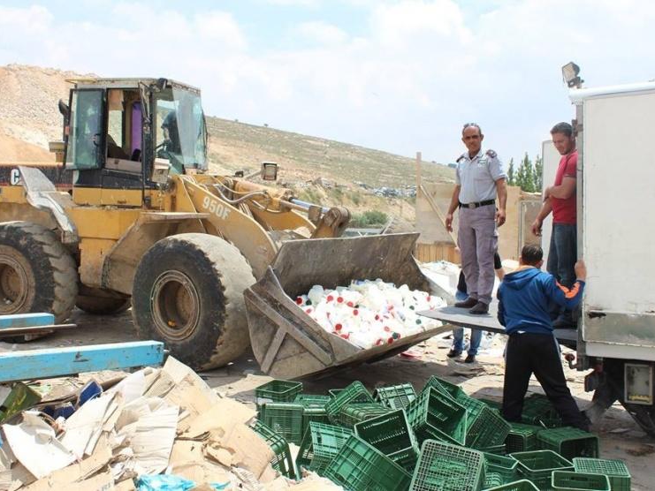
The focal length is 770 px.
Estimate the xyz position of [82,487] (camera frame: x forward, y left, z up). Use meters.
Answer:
(4.06, 1.29, -1.28)

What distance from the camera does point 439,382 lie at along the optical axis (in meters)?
5.84

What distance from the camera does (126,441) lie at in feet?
15.0

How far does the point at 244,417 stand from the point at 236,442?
29 centimetres

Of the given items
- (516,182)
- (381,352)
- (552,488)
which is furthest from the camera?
(516,182)

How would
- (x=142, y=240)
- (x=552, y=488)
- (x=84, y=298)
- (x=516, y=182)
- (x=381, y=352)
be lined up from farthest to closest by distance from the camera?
(x=516, y=182)
(x=84, y=298)
(x=142, y=240)
(x=381, y=352)
(x=552, y=488)

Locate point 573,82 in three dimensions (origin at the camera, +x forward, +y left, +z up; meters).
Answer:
(6.05, -1.93, 1.28)

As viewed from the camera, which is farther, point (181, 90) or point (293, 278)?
point (181, 90)

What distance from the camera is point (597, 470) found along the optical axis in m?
4.61

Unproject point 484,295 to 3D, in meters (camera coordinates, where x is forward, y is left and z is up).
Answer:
(6.94, -1.42, -0.45)

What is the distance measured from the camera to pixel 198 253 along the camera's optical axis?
24.5ft

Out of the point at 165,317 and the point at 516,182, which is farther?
the point at 516,182

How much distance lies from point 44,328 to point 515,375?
3560mm

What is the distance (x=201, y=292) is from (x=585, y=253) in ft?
11.9

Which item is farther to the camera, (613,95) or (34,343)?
(34,343)

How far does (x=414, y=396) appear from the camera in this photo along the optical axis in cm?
594

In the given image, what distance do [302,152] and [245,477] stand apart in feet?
183

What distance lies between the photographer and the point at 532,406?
6128mm

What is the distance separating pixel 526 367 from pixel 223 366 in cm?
328

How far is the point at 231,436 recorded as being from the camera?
476 centimetres

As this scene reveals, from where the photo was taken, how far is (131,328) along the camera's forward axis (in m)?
9.85

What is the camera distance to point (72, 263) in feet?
30.1

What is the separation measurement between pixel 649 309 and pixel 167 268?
4516 mm
